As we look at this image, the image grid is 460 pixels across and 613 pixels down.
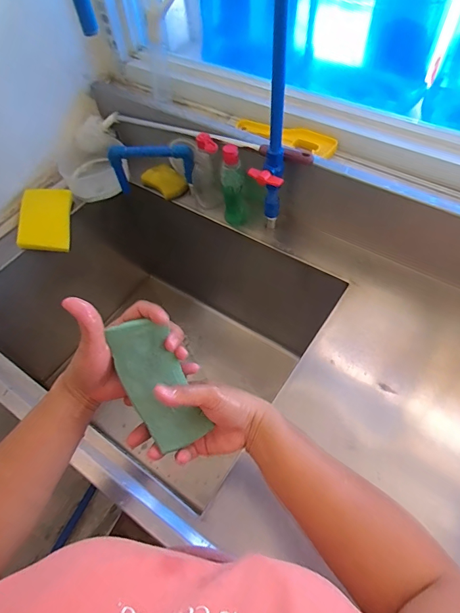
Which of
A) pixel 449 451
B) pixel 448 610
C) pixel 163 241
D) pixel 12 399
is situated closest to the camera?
pixel 448 610

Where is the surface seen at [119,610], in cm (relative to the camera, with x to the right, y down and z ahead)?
(-6.7, 18.5, 23.1)

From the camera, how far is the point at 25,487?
37.6 cm

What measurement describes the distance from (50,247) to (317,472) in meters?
0.707

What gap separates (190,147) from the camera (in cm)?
78.1

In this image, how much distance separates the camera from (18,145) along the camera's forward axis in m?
0.888

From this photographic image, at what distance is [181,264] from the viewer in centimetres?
122.0

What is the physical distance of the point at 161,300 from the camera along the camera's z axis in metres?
1.261

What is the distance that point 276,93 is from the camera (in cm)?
56.4

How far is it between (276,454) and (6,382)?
1.511ft

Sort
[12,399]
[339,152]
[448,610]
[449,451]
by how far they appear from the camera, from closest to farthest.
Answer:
[448,610] → [449,451] → [12,399] → [339,152]

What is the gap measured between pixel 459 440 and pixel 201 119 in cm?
73.5

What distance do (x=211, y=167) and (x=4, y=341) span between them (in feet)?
2.014

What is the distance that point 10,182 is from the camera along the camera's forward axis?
2.951 feet

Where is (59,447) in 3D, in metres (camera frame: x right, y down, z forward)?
(-0.178, 0.148, 0.397)

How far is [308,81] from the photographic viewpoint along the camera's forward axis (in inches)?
32.47

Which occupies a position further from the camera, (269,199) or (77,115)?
(77,115)

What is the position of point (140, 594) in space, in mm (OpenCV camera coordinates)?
(-57, 186, 245)

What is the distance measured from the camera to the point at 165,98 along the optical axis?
2.739ft

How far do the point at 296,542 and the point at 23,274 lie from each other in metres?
0.731

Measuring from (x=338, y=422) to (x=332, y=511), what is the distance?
240 mm

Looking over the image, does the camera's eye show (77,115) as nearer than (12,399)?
No
